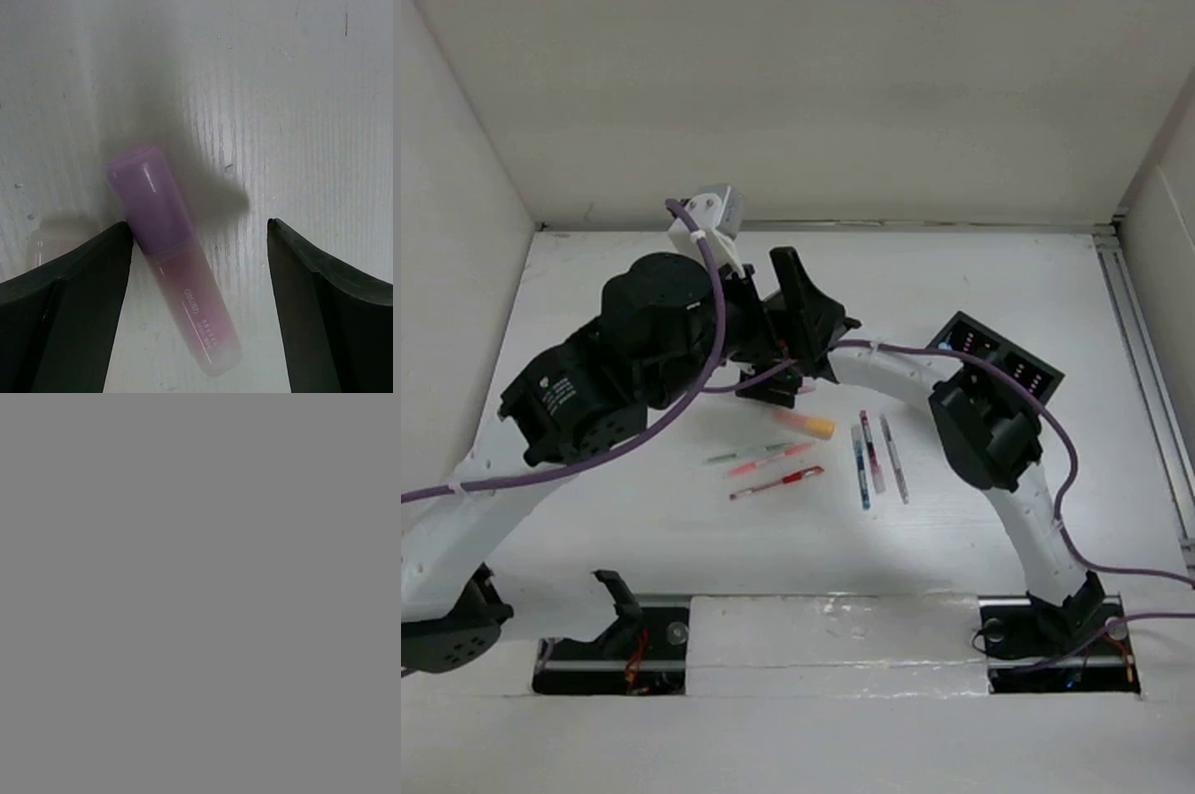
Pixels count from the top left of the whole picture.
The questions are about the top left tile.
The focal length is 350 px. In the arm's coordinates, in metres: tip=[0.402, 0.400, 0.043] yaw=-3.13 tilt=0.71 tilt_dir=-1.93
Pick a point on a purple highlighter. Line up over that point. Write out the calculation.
Purple highlighter: at (179, 265)
Where the gripper would land: (195, 223)
Error right in the picture ≈ -0.009 m
Error up in the picture ≈ -0.016 m
Picture right, in the arm's axes = (cos(yaw), sin(yaw)) = (cos(-3.13), sin(-3.13)) = (-1.000, -0.012)
Picture up, in the arm's axes = (-sin(yaw), cos(yaw)) = (0.012, -1.000)
Move = error right * picture right + error up * picture up = -0.009 * (-1.000, -0.012) + (-0.016) * (0.012, -1.000) = (0.009, 0.016) m
Target = tip + move = (0.402, 0.400) + (0.009, 0.016) = (0.411, 0.416) m
Length of the move = sqrt(0.009^2 + 0.016^2) = 0.018 m
Lined up before the move (within 0.02 m)? 0.018 < 0.02, so yes
